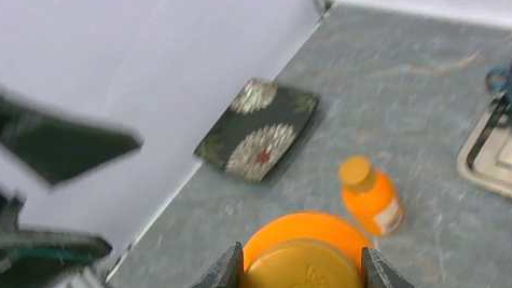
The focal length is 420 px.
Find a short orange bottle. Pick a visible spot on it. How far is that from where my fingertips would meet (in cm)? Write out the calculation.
Where the fingertips would meet: pixel (305, 257), depth ≈ 14.9 cm
Short orange bottle: pixel (369, 194), depth ≈ 49.0 cm
Forward = object depth - fingertip depth = 49.0 - 14.9 = 34.1 cm
Right of the fingertips ≈ 7.0 cm
Down from the fingertips ≈ -2.5 cm
Distance = √(forward² + right² + down²) = √(34.1² + 7.0² + (-2.5)²) = 34.9 cm
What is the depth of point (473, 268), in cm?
48.9
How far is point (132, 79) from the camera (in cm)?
70.5
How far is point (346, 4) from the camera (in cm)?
85.9
